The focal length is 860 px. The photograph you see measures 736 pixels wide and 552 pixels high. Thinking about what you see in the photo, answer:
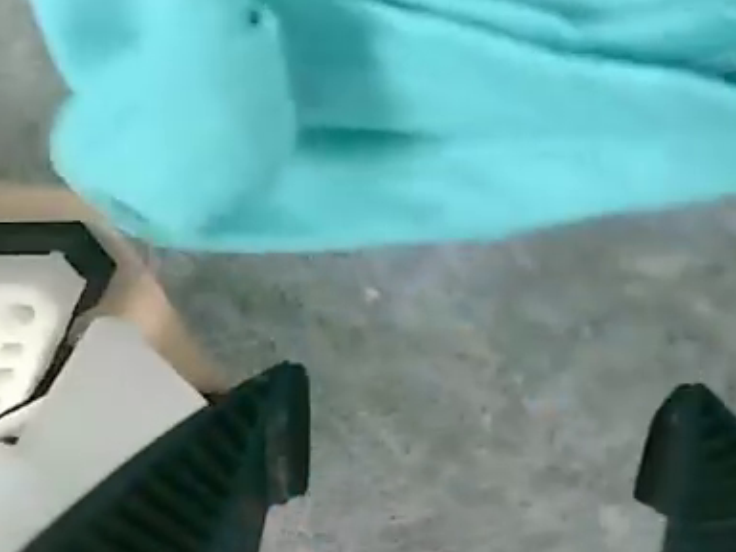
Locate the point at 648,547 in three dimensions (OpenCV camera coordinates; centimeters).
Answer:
(7.4, 7.1, 22.9)

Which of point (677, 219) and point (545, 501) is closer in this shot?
point (677, 219)

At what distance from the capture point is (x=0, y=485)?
0.162 m

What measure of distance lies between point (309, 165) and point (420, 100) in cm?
2.7

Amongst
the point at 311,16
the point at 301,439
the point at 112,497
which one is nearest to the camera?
the point at 112,497

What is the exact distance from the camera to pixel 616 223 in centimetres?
18.3

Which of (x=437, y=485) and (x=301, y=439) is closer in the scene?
(x=301, y=439)

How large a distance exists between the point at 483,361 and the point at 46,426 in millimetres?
95

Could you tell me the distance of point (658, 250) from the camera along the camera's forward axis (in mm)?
186

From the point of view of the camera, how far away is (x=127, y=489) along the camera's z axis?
10.0cm

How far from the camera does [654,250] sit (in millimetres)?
186

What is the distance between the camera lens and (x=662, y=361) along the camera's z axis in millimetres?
200

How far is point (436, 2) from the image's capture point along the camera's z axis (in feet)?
0.526

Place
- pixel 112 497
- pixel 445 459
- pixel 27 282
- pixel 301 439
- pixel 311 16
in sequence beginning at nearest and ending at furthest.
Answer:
pixel 112 497 → pixel 301 439 → pixel 311 16 → pixel 27 282 → pixel 445 459

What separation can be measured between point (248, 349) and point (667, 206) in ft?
0.325

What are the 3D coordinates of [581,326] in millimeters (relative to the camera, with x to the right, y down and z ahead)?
(48, 12, 196)

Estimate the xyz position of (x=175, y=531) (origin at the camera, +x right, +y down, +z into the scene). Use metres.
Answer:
(-0.021, 0.028, 0.097)

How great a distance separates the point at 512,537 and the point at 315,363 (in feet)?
0.244

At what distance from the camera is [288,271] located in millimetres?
193

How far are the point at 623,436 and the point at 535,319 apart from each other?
0.134 ft

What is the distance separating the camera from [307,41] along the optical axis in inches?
6.45

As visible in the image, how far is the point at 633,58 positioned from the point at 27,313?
134 millimetres

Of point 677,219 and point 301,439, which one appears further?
point 677,219
